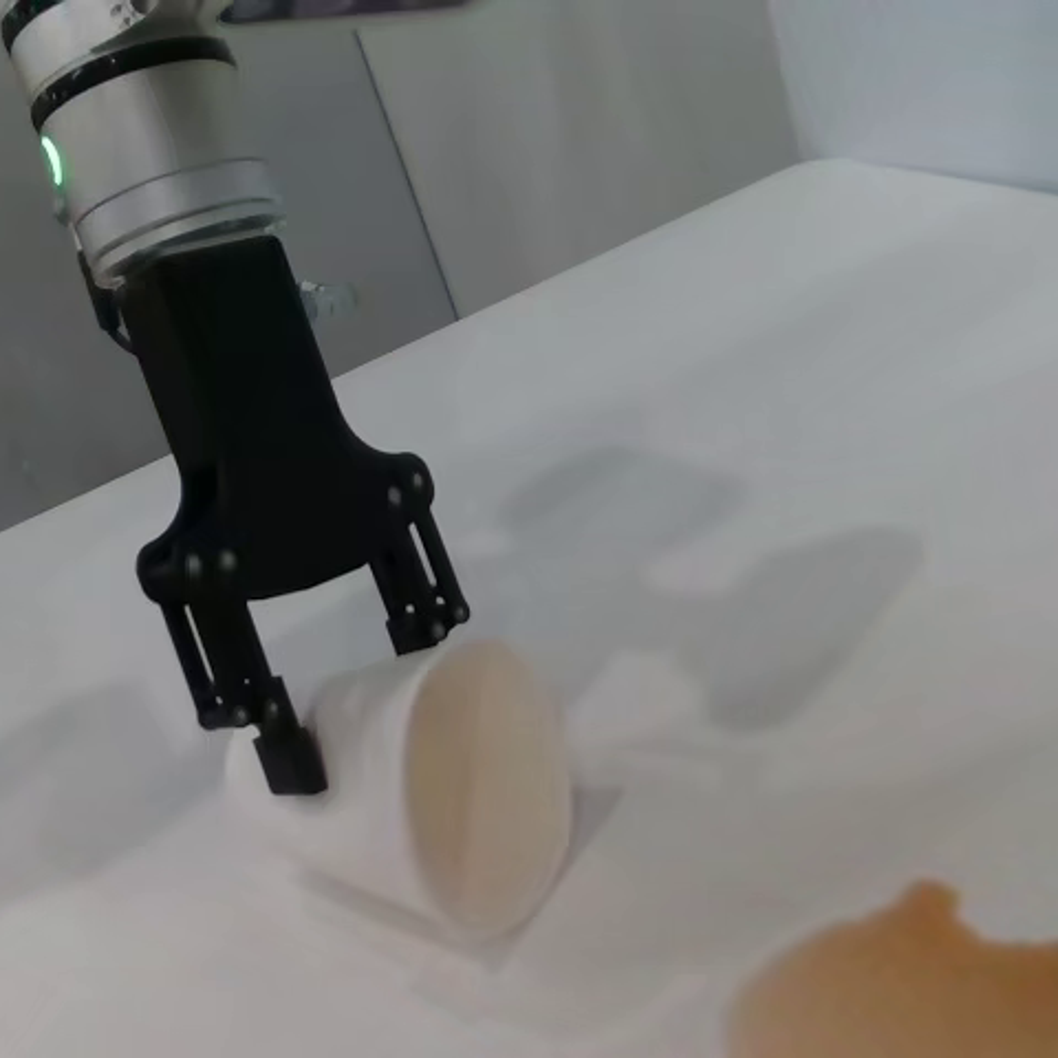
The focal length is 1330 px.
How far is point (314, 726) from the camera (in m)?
0.37
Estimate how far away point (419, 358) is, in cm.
77.4
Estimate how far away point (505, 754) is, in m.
0.37
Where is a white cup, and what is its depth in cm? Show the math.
Location: (441, 816)
Edge pixels: (311, 713), (570, 831)
Apparent size = √((570 − 311)² + (831 − 713)²) = 285 px
True size ≈ 8.2 cm
Depth = focal length × true size ÷ apparent size = 1330 × 8.2 ÷ 285 = 38.3 cm
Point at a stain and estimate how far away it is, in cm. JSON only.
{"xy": [902, 981], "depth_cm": 31.1}
